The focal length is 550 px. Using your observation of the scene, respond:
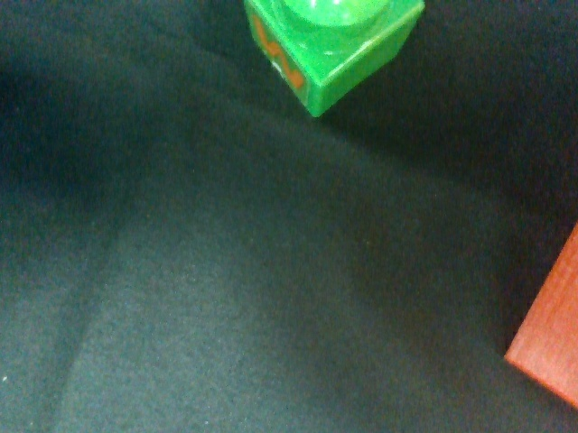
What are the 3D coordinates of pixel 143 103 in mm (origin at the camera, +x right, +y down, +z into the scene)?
(-44, -35, 167)

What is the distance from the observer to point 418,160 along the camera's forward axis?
0.540 feet

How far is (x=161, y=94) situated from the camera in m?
0.166

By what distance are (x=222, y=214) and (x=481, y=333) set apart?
8.5 centimetres

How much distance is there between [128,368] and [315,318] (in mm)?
58

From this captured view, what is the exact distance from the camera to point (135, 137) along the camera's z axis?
0.546ft

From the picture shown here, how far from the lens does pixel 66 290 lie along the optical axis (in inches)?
6.56

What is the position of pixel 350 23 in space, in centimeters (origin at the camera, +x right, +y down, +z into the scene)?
(1.2, -4.0, 11.3)

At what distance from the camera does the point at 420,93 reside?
165 millimetres

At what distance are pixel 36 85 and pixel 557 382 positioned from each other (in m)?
0.169

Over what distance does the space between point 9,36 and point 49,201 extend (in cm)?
5.2

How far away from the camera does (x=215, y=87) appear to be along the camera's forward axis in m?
0.166

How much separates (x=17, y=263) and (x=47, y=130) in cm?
4.1

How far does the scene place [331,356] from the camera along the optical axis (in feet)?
0.540

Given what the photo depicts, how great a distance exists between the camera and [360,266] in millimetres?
165

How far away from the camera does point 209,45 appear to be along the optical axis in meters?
0.166

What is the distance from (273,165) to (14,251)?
0.082 m

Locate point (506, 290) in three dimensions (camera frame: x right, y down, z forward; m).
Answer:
(0.064, 0.022, 0.163)
